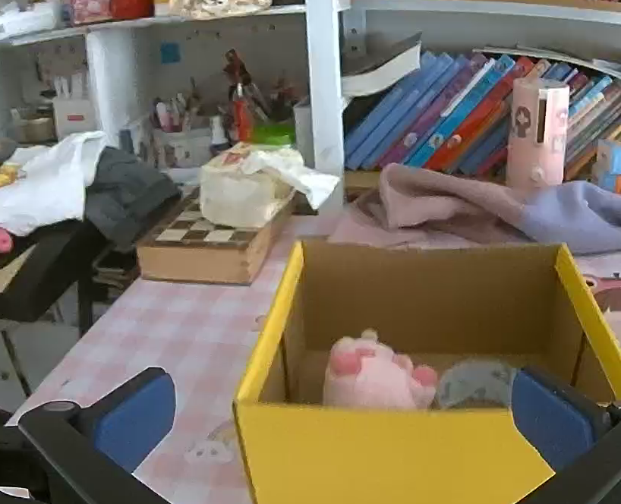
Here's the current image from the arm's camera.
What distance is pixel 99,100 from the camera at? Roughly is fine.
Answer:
36in or so.
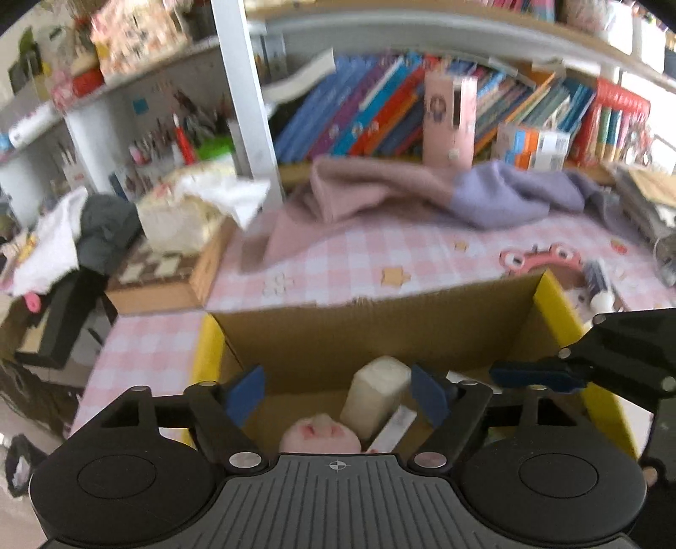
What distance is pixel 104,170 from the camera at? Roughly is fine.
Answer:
21in or so.
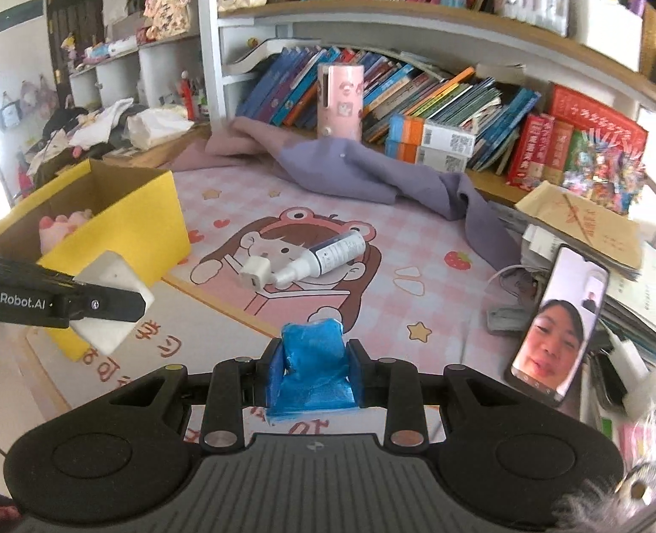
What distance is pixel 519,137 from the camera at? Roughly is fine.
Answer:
18in or so.
